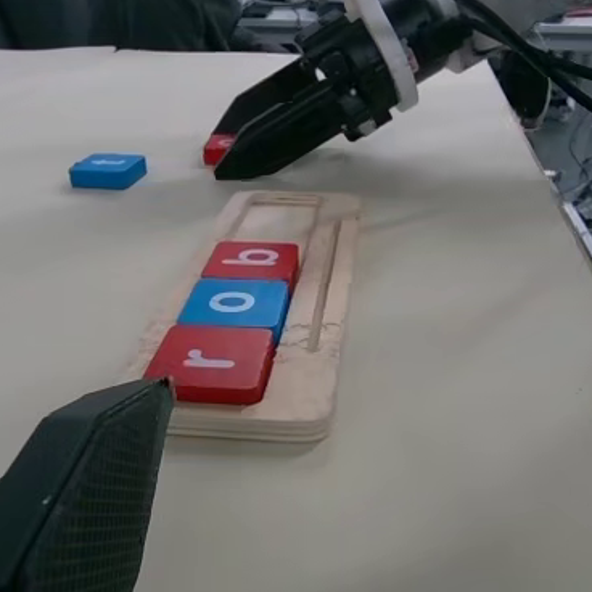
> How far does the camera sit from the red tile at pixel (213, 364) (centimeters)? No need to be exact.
Estimated at 16 cm.
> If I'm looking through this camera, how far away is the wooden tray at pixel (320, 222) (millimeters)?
The camera is 252 mm from the wooden tray at pixel (320, 222).
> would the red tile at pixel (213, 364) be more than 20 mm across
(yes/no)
yes
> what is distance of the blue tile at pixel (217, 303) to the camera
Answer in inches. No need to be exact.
Depth: 7 in.
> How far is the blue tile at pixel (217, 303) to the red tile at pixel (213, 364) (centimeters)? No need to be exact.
It comes to 3 cm.
